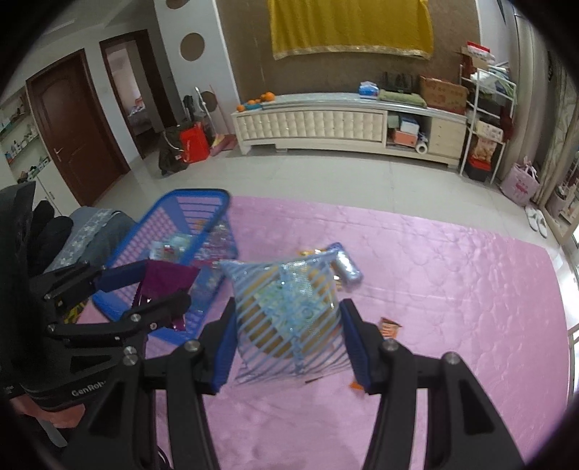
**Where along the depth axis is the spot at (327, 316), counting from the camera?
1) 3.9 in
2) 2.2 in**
1)

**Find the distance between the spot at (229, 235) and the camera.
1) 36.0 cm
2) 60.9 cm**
1)

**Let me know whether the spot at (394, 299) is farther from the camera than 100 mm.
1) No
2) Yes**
2)

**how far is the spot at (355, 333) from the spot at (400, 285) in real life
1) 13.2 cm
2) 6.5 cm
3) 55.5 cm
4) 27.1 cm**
4)

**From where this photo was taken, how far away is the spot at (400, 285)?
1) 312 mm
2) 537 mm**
1)

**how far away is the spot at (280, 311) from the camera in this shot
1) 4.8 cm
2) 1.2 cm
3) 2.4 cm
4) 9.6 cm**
4)

